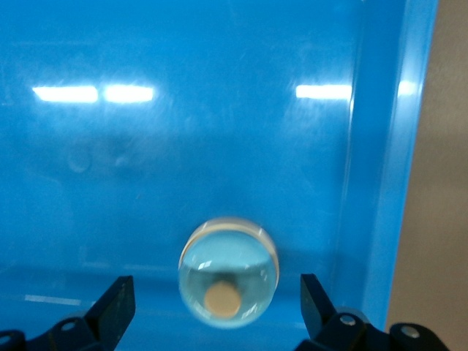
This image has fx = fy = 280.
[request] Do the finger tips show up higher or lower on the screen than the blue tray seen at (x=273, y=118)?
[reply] lower
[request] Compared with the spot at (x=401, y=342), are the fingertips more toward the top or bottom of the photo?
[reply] top
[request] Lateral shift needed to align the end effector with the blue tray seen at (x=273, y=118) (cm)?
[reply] right: 3.4 centimeters
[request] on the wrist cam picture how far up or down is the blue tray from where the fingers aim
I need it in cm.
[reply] up: 9.3 centimeters
